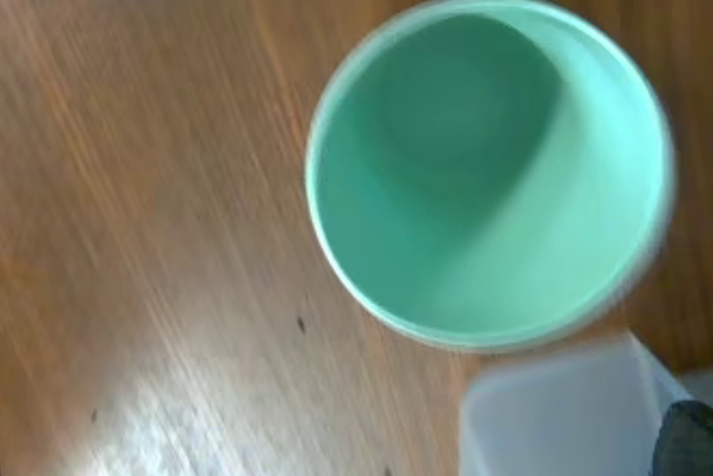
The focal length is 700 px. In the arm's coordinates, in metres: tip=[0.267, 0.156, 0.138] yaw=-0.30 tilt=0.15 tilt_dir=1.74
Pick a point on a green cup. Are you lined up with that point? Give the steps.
Green cup: at (492, 138)
Spot straight below the gripper: (356, 167)
Error right in the picture ≈ 0.043 m
Error up in the picture ≈ 0.009 m
Picture right, in the arm's axes = (cos(yaw), sin(yaw)) = (cos(-0.30), sin(-0.30)) = (0.955, -0.296)
Picture up, in the arm's axes = (-sin(yaw), cos(yaw)) = (0.296, 0.955)
Move = error right · picture right + error up · picture up = 0.043 · (0.955, -0.296) + 0.009 · (0.296, 0.955) = (0.044, -0.004) m
Goal = tip + move = (0.267, 0.156) + (0.044, -0.004) = (0.311, 0.152) m
Distance to move = √(0.044² + (-0.004)²) = 0.044 m
Lined up (within 0.02 m)? 0.044 ≥ 0.02, so no
